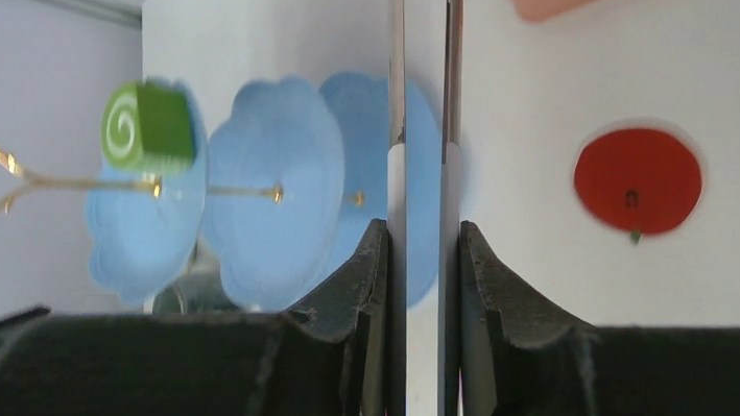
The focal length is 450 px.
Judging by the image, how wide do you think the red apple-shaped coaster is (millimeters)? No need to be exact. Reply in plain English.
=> 83 mm or so.
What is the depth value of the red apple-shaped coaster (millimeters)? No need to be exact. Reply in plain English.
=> It's roughly 318 mm from the lens.
